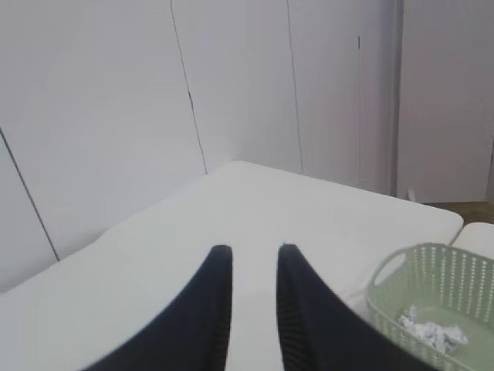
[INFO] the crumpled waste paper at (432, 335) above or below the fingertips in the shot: Below.
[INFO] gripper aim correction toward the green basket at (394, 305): 17.7 centimetres right, 25.1 centimetres down.
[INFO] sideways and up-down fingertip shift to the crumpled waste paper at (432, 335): 19.3 centimetres right, 23.5 centimetres down.
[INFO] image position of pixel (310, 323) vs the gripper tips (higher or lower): Lower.
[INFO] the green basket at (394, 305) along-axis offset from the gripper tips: 28.4 centimetres.
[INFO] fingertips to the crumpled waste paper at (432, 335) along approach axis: 21.9 centimetres.
